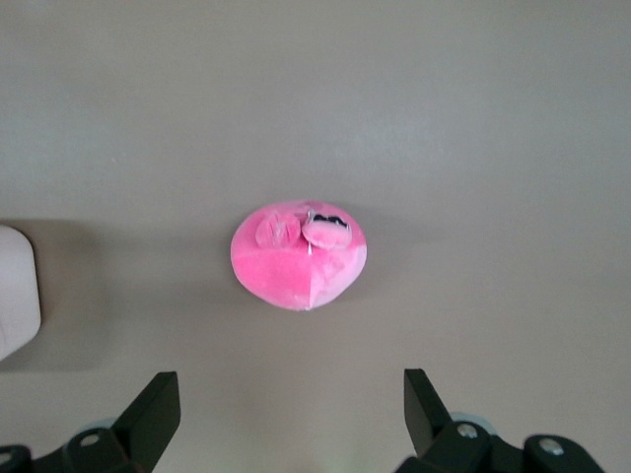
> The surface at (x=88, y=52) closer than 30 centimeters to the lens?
no
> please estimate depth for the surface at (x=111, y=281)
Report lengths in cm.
61 centimeters
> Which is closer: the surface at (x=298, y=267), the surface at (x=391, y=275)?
the surface at (x=298, y=267)
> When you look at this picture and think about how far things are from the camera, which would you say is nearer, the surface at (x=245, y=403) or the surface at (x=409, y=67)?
the surface at (x=409, y=67)
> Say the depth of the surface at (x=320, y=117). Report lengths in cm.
57 centimeters
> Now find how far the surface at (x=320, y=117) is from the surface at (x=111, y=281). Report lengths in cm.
42 centimeters
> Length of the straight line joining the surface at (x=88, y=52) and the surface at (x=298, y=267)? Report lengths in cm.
44 centimeters
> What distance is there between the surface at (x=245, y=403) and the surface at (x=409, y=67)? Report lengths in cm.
60 centimeters
